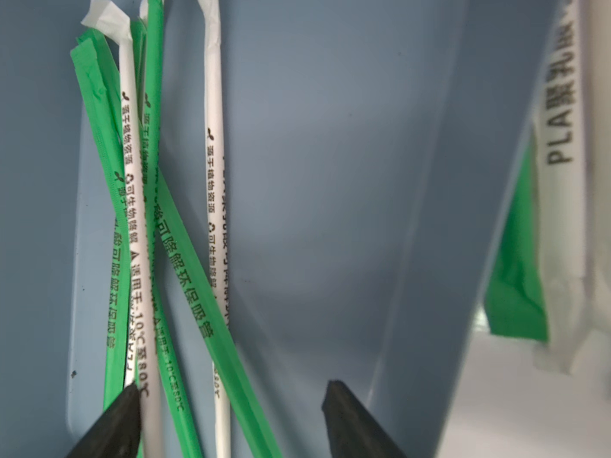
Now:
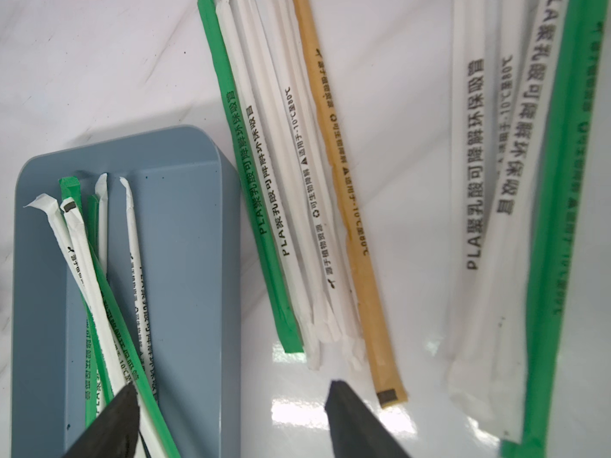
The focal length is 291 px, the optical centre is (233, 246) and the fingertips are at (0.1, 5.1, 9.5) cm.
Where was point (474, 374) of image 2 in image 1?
out of view
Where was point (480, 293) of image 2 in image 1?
out of view
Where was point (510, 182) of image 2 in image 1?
out of view
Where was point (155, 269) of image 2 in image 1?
[243, 164]
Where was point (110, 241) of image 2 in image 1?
[166, 105]
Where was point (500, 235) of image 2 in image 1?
out of view
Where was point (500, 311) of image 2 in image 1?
out of view
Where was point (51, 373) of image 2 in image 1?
[52, 302]
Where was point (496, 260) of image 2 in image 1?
out of view
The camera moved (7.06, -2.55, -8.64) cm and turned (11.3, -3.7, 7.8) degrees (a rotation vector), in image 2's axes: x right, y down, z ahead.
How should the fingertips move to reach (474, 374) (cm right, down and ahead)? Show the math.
In image 1: out of view, so can't triangulate
Depth by eye: about 12.9 cm
Right of the camera: about 10.8 cm
Down from the camera: about 5.3 cm
From the fingertips = (right, down, depth) - fingertips = (10.8, 5.3, 12.9) - (0.1, 5.1, 9.5) = (10.7, 0.2, 3.4) cm
Between the fingers? no
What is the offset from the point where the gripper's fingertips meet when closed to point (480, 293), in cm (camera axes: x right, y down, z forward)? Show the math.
In image 1: out of view, so can't triangulate
Depth by eye: about 13.0 cm
Right of the camera = (x - centre x) * depth / focal length = (480 - 233) * 13.0 / 291 = 11.0 cm
Down from the camera = (y - centre y) * depth / focal length = (293 - 246) * 13.0 / 291 = 2.1 cm
From the fingertips = (right, down, depth) - fingertips = (11.0, 2.1, 13.0) - (0.1, 5.1, 9.5) = (10.9, -3.0, 3.5) cm
Between the fingers? no
